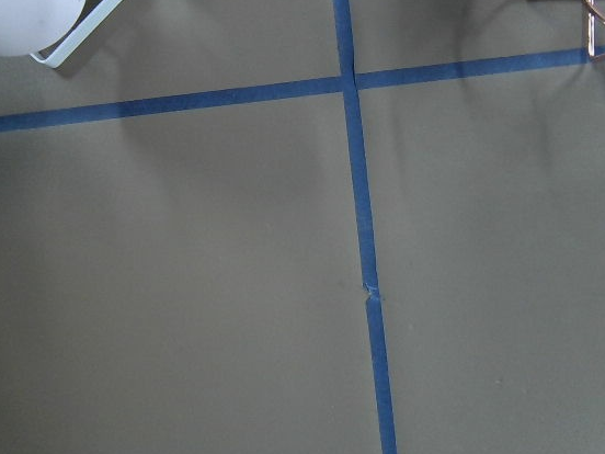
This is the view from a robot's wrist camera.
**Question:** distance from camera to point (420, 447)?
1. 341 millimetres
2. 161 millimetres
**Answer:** 1

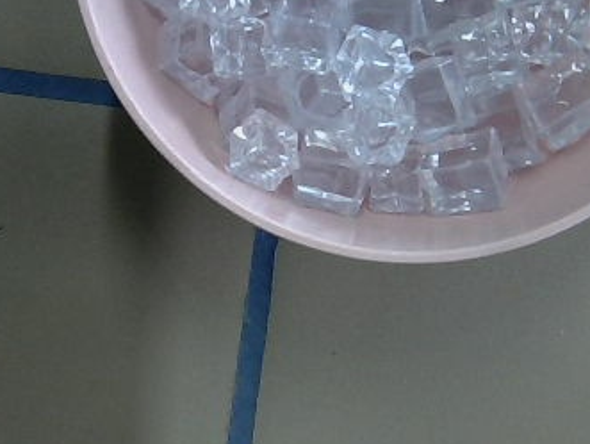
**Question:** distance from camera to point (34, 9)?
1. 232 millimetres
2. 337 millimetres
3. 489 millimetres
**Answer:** 2

